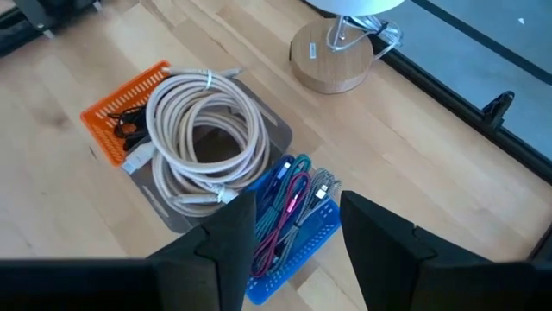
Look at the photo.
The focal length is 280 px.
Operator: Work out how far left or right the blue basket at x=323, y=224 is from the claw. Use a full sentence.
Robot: Relative to the jaws, the side-to-side position of the blue basket is 53 millimeters to the right.
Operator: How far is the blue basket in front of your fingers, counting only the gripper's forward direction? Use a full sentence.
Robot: Moving straight along its axis, the tool tip reaches the level of the blue basket after 222 millimeters.
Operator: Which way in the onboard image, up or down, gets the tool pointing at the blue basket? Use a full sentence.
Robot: In this camera frame, the fingers aim at the blue basket once they move down.
